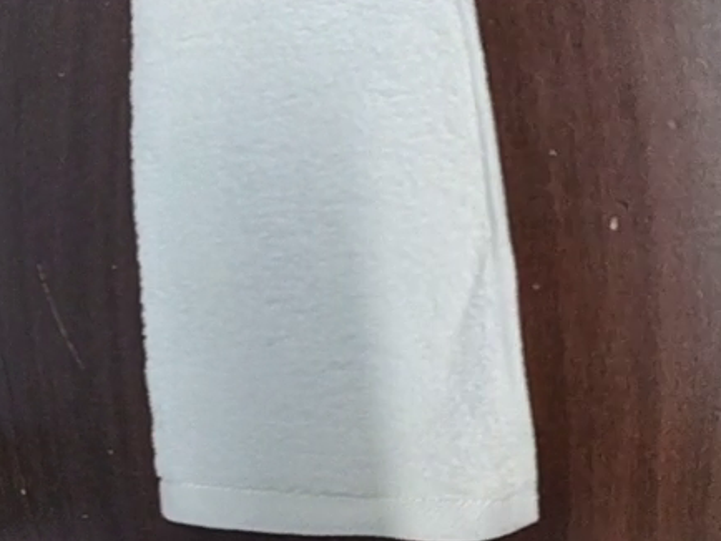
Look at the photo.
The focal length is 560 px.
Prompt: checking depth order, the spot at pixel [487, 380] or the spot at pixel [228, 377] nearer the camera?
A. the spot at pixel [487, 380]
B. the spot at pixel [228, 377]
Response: A

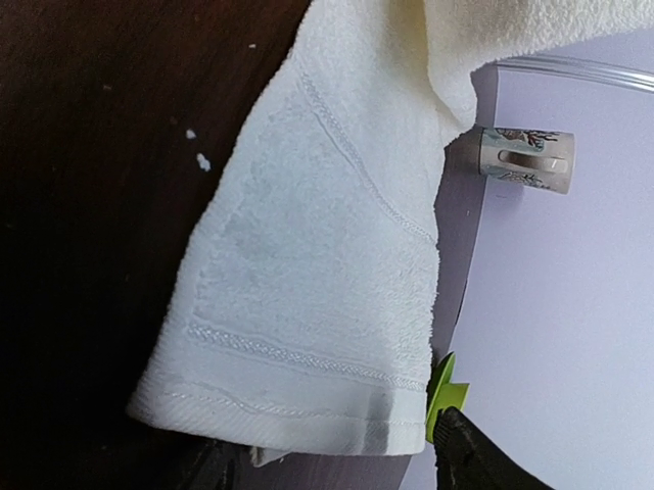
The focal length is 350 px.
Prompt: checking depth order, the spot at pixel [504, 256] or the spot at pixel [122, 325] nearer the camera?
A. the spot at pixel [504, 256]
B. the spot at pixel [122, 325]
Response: B

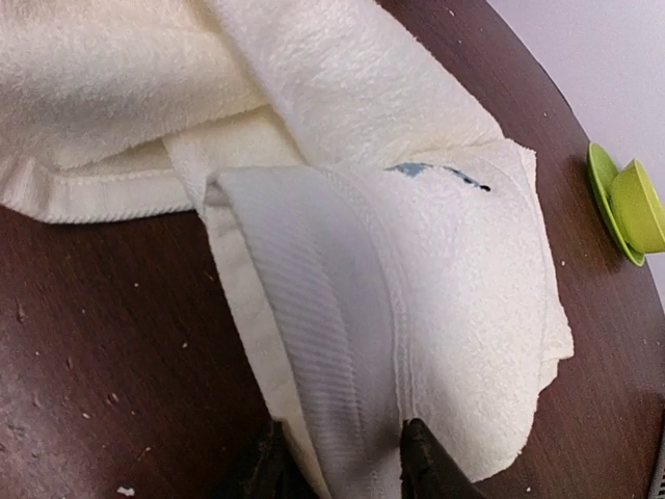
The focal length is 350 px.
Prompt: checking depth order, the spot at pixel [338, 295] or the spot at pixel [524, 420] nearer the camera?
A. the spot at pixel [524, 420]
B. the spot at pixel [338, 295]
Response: B

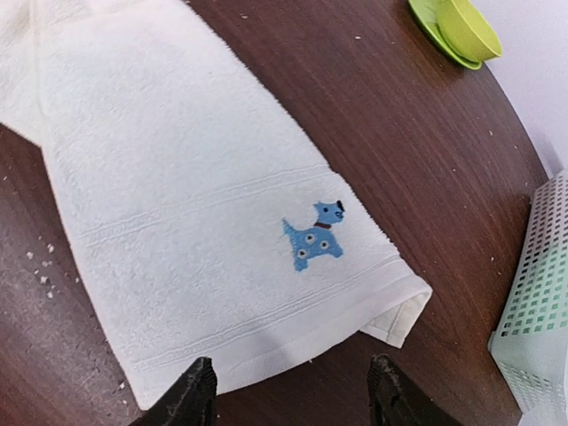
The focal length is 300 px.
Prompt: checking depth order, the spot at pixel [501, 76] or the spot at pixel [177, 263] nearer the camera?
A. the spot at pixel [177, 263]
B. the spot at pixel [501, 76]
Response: A

